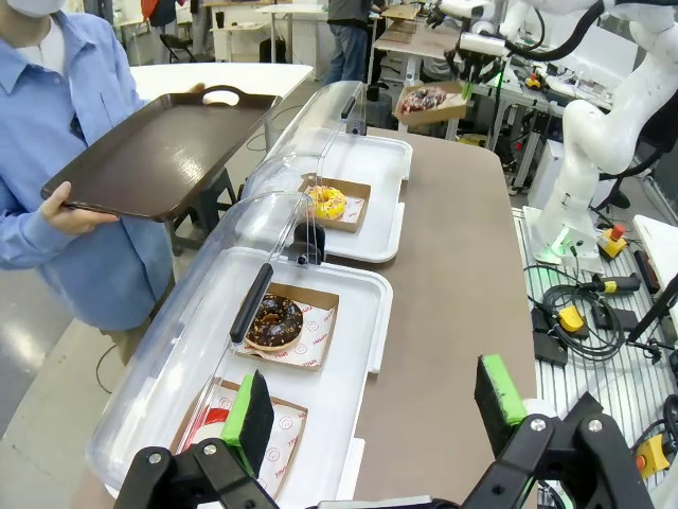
From the lens, the spot at pixel 120,233 is about 618 millimetres away.
Comparing the spot at pixel 497,294 and the spot at pixel 102,70, the smaller distance from the camera belongs to the spot at pixel 102,70.
Measured from the camera, the closer of the spot at pixel 379,431 and the spot at pixel 414,367 is the spot at pixel 379,431.
In camera coordinates, the spot at pixel 377,421 has a depth of 498 millimetres.
The segment joining the spot at pixel 497,294 and the spot at pixel 120,233 has a length of 731 millimetres.
The camera sees the spot at pixel 428,393 at a depth of 542 millimetres.
Measured point to point, the spot at pixel 414,367 and the spot at pixel 428,393 are 50 millimetres apart.
